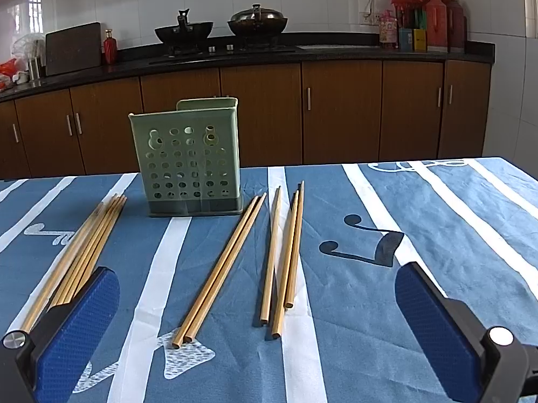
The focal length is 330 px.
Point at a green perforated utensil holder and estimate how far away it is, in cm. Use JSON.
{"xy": [188, 146], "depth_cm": 39.8}
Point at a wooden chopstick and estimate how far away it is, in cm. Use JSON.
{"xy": [206, 287], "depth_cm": 30.0}
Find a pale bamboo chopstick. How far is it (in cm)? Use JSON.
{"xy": [257, 207], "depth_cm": 44.1}
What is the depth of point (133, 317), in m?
0.268
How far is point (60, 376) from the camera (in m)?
0.063
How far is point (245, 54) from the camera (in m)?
1.515
